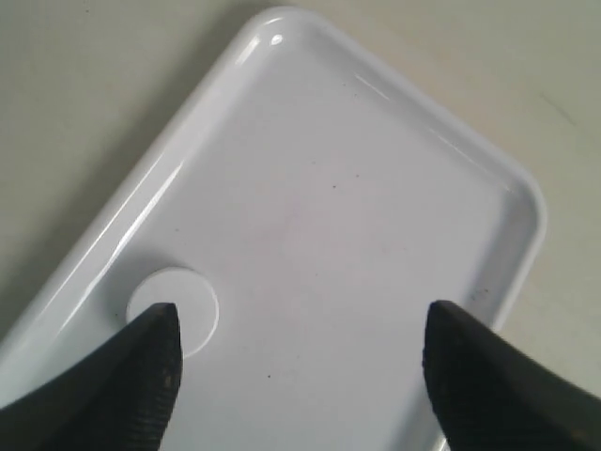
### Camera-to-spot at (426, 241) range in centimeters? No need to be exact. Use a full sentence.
The camera's distance to the spot at (426, 241) comes out to 25 centimeters.

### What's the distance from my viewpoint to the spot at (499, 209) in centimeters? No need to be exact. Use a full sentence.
The spot at (499, 209) lies at roughly 26 centimeters from the camera.

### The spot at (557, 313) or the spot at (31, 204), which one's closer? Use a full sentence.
The spot at (31, 204) and the spot at (557, 313) differ in depth, and the closer of them is the spot at (31, 204).

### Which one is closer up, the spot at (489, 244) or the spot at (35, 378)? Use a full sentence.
Measured from the camera, the closer of the spot at (489, 244) and the spot at (35, 378) is the spot at (35, 378).

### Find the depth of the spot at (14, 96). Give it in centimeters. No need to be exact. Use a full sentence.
The depth of the spot at (14, 96) is 21 centimeters.

